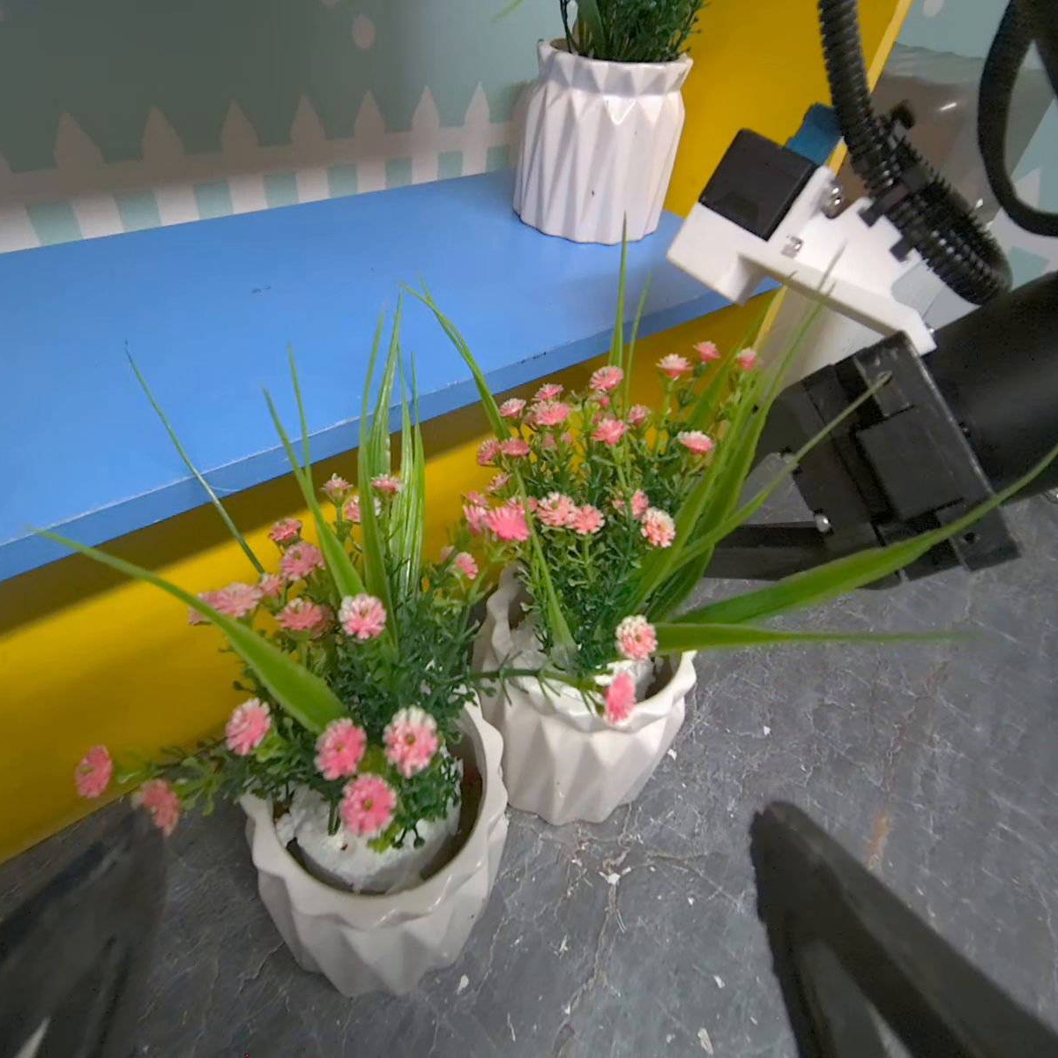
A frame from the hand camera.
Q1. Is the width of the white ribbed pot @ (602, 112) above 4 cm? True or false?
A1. True.

